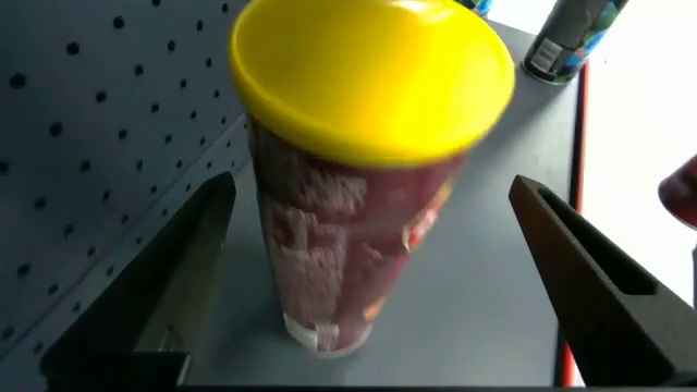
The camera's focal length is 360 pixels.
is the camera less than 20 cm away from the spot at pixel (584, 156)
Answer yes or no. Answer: no
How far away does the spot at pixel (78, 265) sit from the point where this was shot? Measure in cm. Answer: 20.1 cm
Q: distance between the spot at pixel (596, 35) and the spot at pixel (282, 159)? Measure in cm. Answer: 45.8 cm
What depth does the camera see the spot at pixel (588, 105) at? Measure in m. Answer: 0.430 m
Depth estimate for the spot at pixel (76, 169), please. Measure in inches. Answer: 7.1 in
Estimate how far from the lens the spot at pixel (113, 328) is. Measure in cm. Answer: 6.7 cm
